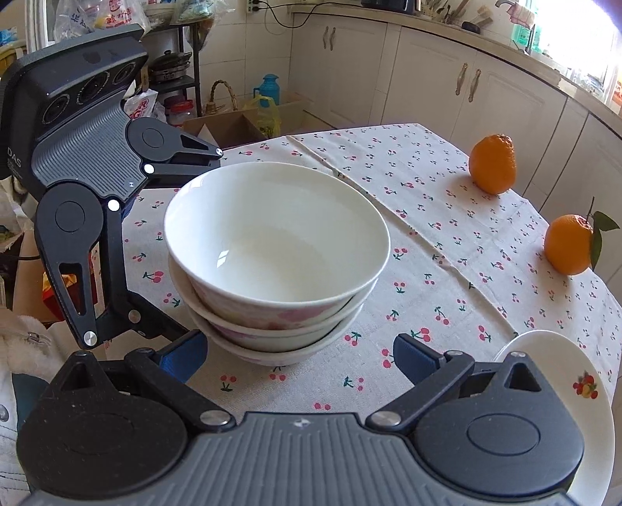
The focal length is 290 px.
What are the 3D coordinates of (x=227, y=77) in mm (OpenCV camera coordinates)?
(-447, -1146, 1436)

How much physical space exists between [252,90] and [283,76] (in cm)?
23.4

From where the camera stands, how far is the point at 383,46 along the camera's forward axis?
0.988 meters

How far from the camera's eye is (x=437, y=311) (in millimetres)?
221

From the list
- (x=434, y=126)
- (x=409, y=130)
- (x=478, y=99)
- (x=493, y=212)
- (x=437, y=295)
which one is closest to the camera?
(x=437, y=295)

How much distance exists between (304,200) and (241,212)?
0.131ft

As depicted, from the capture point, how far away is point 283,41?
141.3cm

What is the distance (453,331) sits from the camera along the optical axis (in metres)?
0.209

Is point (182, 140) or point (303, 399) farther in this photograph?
point (182, 140)

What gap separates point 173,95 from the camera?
1274mm

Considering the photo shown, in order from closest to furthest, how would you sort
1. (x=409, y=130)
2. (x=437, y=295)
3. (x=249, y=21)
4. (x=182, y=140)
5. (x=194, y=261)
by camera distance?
(x=194, y=261), (x=182, y=140), (x=437, y=295), (x=409, y=130), (x=249, y=21)

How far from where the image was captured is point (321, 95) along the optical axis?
4.879 ft

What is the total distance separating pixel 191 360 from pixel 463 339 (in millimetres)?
203

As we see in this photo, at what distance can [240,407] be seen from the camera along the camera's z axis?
0.524 feet

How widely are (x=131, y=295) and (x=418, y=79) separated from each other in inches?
50.09

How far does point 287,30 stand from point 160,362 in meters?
1.966

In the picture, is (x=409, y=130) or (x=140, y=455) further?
(x=409, y=130)

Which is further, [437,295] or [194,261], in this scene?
[437,295]

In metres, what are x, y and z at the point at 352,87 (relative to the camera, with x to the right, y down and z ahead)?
(0.261, -0.924, 1.271)

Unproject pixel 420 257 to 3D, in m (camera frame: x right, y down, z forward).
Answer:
(0.112, -0.009, 0.260)

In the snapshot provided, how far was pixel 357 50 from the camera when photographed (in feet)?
3.650

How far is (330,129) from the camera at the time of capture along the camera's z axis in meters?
1.545

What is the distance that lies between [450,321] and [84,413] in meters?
0.243
